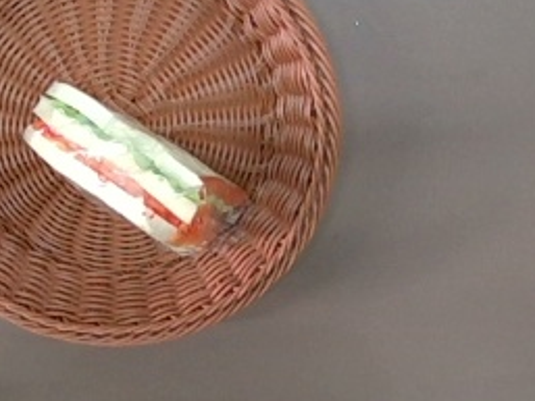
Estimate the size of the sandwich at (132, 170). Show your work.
True span ≈ 14.3 cm
Edge pixels: (34, 108), (223, 229)
Span in pixels = √((223 - 34)² + (229 - 108)²) = 224 px
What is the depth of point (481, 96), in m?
0.568
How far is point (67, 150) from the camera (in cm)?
50.7
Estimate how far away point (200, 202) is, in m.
0.460
